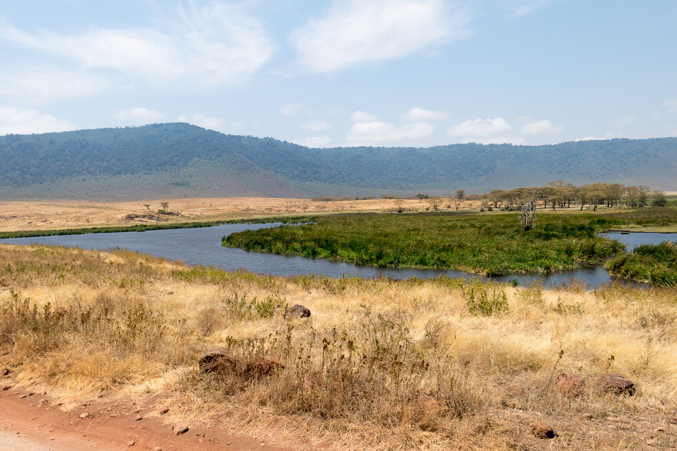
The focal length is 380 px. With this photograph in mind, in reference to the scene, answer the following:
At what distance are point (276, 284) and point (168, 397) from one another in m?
9.66

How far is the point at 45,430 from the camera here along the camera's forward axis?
4.80 meters

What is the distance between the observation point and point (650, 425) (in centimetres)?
480

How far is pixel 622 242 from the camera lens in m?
31.6

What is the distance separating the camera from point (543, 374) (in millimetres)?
6203

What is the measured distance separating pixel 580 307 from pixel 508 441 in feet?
28.3

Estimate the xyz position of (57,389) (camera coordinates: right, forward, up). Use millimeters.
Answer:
(-4347, 5871, -2538)

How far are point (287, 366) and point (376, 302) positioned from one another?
6.38 m

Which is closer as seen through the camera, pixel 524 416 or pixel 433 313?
pixel 524 416

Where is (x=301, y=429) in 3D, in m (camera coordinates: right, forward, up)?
(-0.47, 4.86, -2.61)

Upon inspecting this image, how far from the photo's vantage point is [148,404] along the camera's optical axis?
5500 millimetres

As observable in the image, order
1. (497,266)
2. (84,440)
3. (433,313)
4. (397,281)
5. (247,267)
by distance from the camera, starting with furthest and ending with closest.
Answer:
(247,267) → (497,266) → (397,281) → (433,313) → (84,440)

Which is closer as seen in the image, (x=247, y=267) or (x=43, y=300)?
(x=43, y=300)

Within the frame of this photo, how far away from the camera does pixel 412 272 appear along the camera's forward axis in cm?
2372

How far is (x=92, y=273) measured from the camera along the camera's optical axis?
16.0 metres

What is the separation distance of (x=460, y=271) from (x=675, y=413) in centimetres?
1858

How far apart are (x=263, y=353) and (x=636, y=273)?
21.7 meters

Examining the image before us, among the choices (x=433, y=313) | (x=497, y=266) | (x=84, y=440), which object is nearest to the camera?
(x=84, y=440)

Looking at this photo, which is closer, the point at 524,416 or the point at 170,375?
the point at 524,416

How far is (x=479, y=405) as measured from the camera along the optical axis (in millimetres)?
5160

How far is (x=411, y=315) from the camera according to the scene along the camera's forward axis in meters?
10.4

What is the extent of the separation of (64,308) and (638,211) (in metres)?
79.0

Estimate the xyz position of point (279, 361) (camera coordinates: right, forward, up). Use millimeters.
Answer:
(-966, 6215, -2221)
